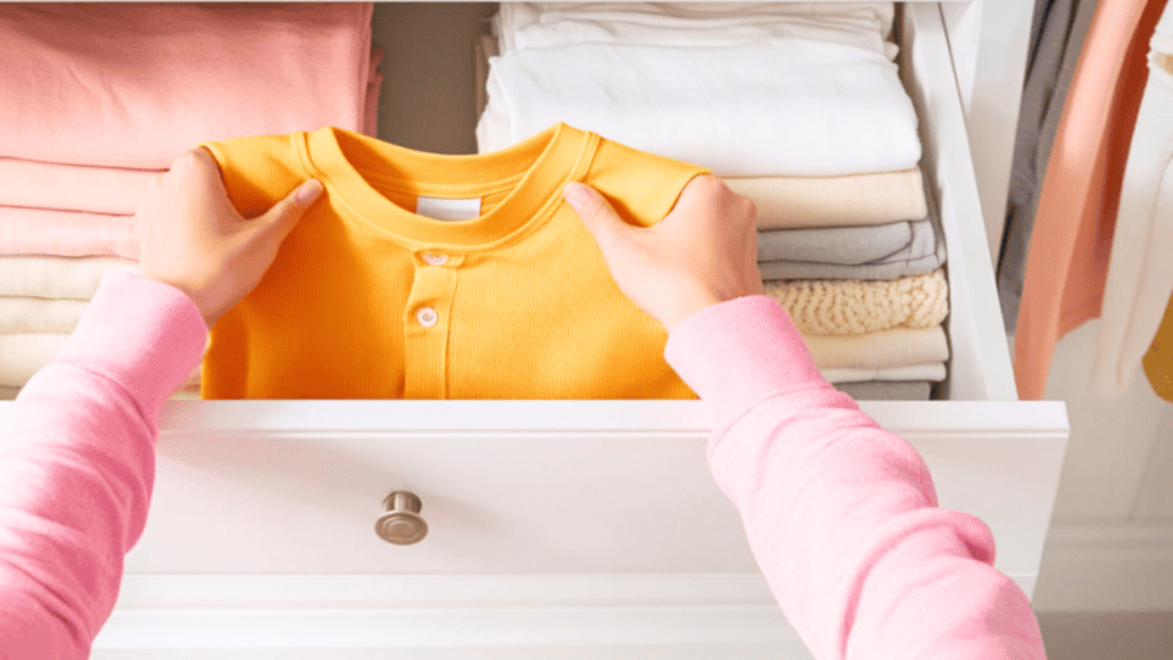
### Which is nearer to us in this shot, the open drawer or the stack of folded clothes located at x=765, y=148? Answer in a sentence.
In the comparison between the open drawer and the stack of folded clothes located at x=765, y=148, the closer to the camera is the open drawer.

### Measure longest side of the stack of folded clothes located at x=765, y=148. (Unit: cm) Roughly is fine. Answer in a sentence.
The real-world length of the stack of folded clothes located at x=765, y=148 comes to approximately 35 cm.

